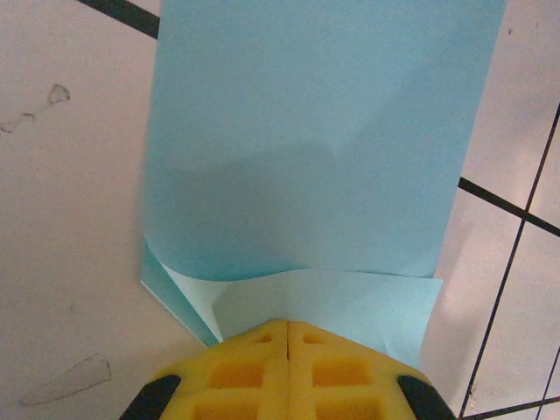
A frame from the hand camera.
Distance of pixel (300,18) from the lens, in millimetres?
80 mm.
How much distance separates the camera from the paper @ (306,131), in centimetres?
8.6 cm.
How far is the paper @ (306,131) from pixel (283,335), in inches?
2.0 in.
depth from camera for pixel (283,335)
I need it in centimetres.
8.1 cm.
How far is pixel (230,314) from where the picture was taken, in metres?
0.084 m.
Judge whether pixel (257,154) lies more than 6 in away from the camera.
No.
